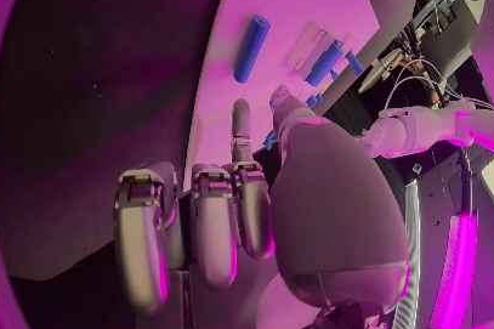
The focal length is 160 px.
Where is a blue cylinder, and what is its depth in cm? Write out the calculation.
Pixel: (259, 26)
Edges: (236, 80), (263, 18)
Size in pixels = √((263 - 236)² + (80 - 18)²) = 68 px
Real size ≈ 4.8 cm
Distance = focal length × real size / size in pixels = 160 × 4.8 / 68 = 11.3 cm
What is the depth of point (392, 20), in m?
0.334
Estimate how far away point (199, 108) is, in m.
0.155
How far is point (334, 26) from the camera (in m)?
0.191
